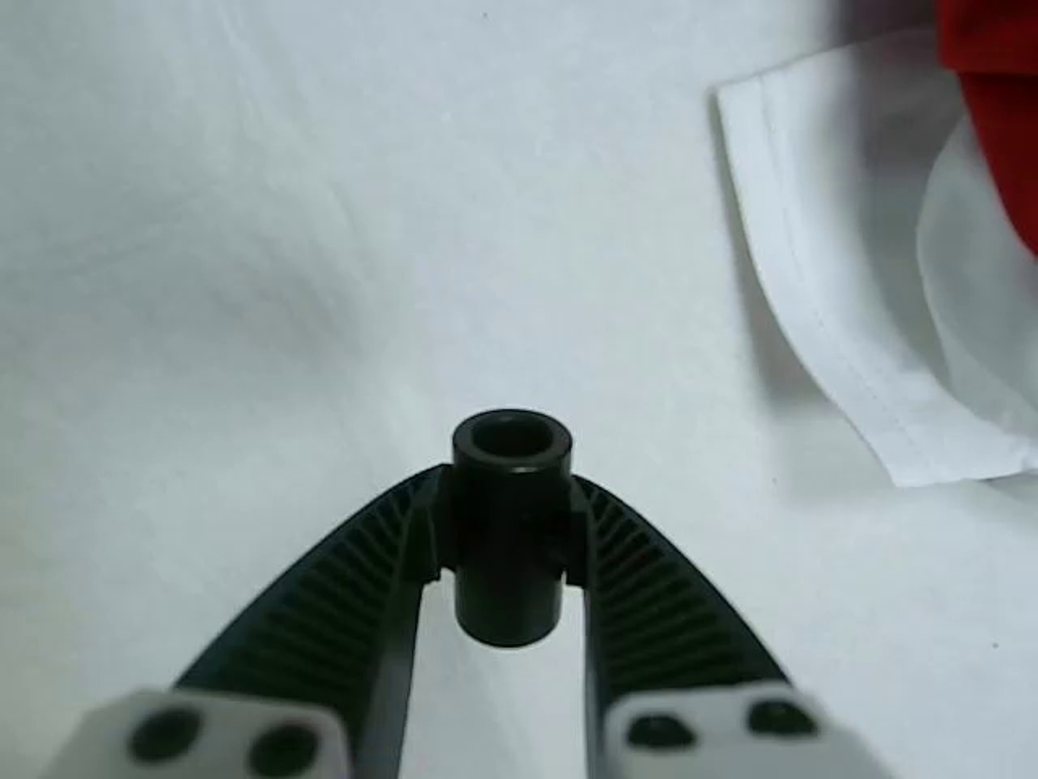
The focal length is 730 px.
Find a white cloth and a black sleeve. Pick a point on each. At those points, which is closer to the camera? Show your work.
White cloth: pixel (860, 292), depth ≈ 18.6 cm
Black sleeve: pixel (511, 554), depth ≈ 12.8 cm
Depths: 12.8 < 18.6
Closer: black sleeve
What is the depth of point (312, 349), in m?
0.20
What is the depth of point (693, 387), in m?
0.20
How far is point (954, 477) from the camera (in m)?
0.19
